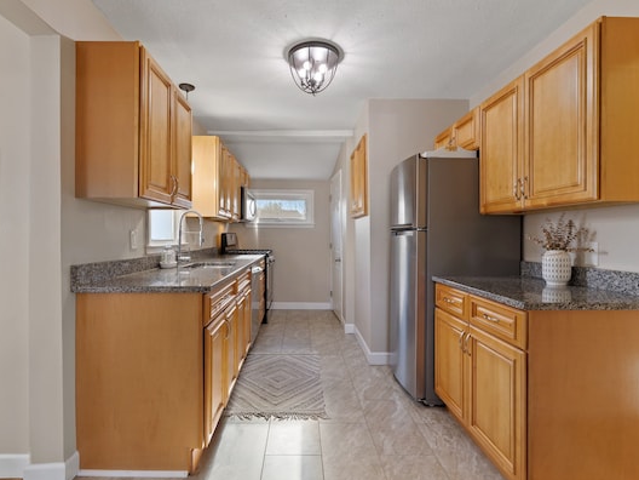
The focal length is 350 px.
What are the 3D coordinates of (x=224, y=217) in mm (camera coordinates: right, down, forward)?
(-1112, -261, 4052)

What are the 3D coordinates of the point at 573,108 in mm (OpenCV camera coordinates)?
(1144, -595, 1638)

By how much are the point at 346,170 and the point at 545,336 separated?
132 inches

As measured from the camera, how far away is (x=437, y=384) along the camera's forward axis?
2380mm

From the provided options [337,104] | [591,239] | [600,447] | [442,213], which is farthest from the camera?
[337,104]

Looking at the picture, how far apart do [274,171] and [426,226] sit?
359 centimetres

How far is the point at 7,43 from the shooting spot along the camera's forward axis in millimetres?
1597

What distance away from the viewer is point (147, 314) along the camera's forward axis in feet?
5.52

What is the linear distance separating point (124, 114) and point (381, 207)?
7.26 ft

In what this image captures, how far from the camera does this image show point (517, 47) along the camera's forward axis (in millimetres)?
2437

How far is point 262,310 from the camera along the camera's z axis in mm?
4243

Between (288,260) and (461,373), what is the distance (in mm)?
3975

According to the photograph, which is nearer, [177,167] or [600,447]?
[600,447]

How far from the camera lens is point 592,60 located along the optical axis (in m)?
1.52

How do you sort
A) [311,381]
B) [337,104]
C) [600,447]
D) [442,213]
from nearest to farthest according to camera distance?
[600,447] < [442,213] < [311,381] < [337,104]

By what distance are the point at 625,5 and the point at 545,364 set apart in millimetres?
1733

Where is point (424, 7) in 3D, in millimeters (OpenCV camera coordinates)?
(579, -1291, 1982)

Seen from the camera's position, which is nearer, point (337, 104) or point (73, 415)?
point (73, 415)

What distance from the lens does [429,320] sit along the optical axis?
2460mm

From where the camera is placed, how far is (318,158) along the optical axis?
5204 mm

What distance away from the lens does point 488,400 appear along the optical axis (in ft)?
5.75

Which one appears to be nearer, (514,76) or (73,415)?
(73,415)

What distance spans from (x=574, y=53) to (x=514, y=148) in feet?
1.75
